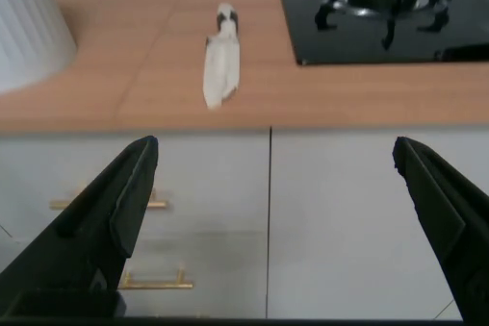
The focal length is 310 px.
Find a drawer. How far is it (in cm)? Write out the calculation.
Pixel: (222, 259)
Opposite edges: (131, 275), (266, 275)
Size in pixels = 266 − 131 = 135 px
True size ≈ 26.6 cm
Distance = focal length × true size ÷ size in pixels = 310 × 26.6 ÷ 135 = 61.1 cm
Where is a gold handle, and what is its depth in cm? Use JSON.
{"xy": [182, 284], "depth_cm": 58.8}
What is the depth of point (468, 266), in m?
0.081
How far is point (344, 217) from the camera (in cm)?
47.4
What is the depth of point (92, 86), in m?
0.325
